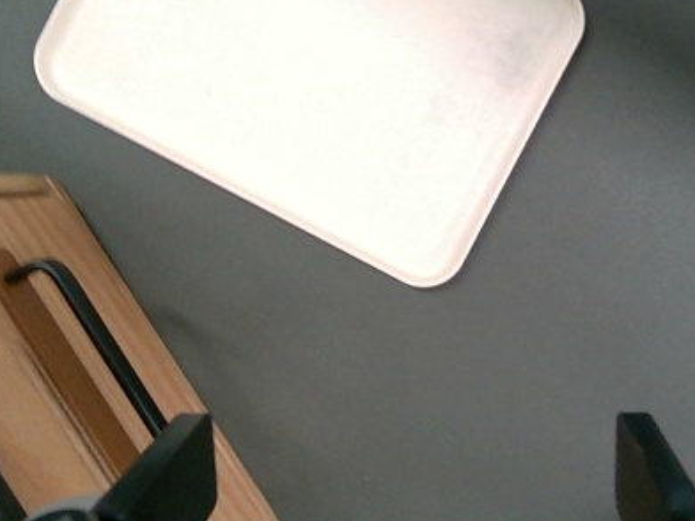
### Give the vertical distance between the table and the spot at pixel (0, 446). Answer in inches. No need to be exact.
8

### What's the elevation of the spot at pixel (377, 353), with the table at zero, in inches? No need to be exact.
0

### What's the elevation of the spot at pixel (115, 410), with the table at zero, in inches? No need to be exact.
4

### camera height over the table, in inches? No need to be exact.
22

